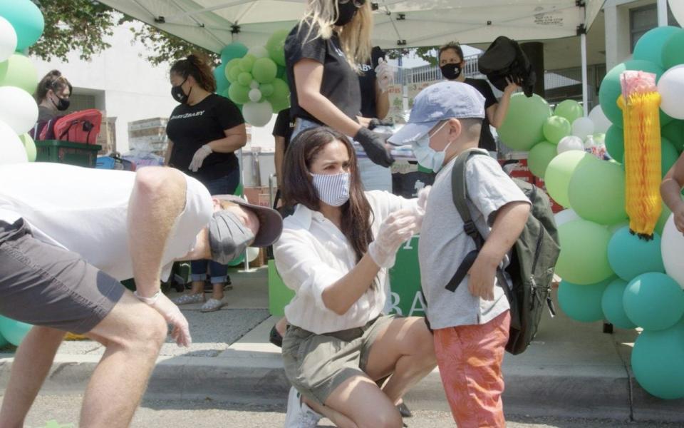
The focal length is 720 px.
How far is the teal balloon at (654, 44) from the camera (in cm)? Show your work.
Endpoints: (632, 51), (683, 51)
Physical size ≈ 24.3 cm
Size in the image = 683 − 632 = 51 px
Depth = focal length × physical size ÷ size in the image = 720 × 24.3 ÷ 51 = 343.1 cm
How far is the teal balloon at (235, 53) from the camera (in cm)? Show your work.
Endpoints: (220, 58), (246, 47)
Physical size ≈ 27.8 cm
Size in the image = √((246 − 220)² + (58 − 47)²) = 28 px
Depth = focal length × physical size ÷ size in the image = 720 × 27.8 ÷ 28 = 714.9 cm
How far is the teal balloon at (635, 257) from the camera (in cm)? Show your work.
Endpoints: (607, 254), (661, 254)
Physical size ≈ 24.3 cm
Size in the image = 661 − 607 = 54 px
Depth = focal length × physical size ÷ size in the image = 720 × 24.3 ÷ 54 = 324.0 cm
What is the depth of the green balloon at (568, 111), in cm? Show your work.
Endpoints: (553, 111), (583, 111)
Physical size ≈ 26.3 cm
Size in the image = 583 − 553 = 30 px
Depth = focal length × physical size ÷ size in the image = 720 × 26.3 ÷ 30 = 631.2 cm
